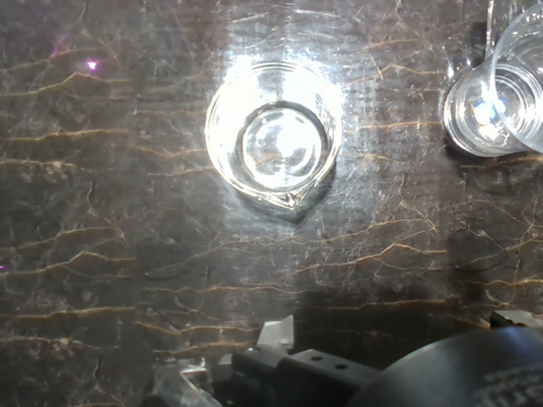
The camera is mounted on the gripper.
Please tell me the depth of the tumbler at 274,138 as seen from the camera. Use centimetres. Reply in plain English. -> That's 42 centimeters.
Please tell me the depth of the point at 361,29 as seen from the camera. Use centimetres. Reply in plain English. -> That's 42 centimeters.
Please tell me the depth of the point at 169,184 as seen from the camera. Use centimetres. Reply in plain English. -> That's 43 centimeters.
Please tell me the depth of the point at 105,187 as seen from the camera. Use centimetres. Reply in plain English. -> That's 43 centimeters.
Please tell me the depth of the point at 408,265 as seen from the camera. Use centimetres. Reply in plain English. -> That's 42 centimeters.
